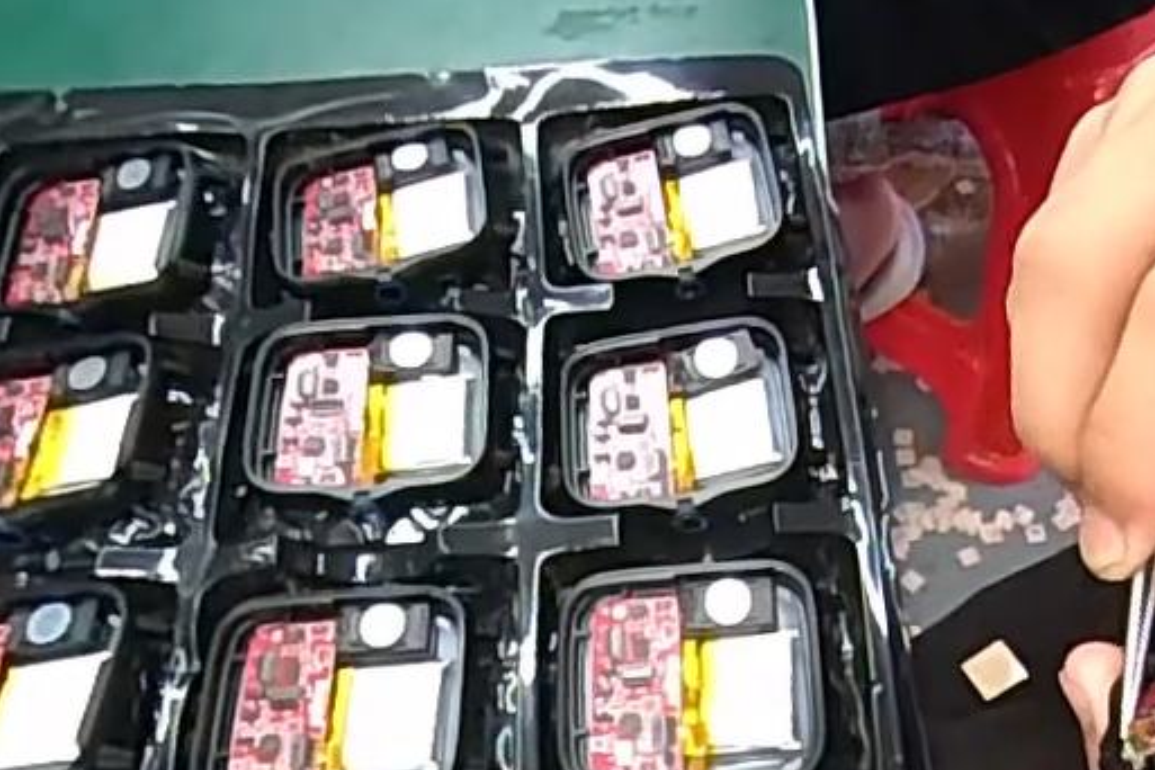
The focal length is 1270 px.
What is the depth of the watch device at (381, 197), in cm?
25.1
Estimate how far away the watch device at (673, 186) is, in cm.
25.3
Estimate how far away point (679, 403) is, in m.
0.226
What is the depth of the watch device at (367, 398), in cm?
22.8
